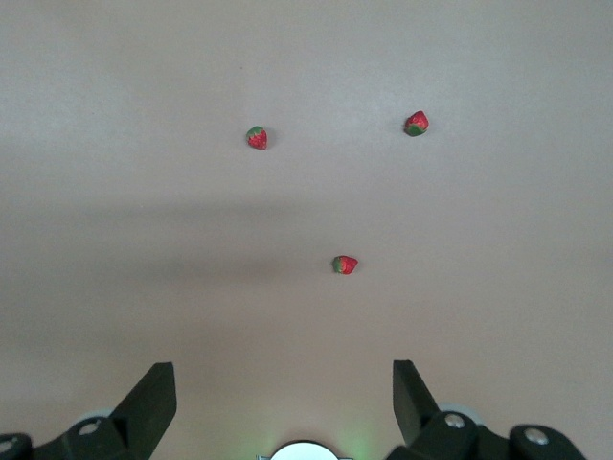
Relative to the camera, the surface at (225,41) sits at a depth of 56.3 cm.
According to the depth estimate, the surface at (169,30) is 56.1 cm from the camera.
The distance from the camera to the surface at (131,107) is 59.0 cm.
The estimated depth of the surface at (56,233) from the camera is 64.1 cm.
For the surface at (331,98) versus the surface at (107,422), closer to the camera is the surface at (107,422).
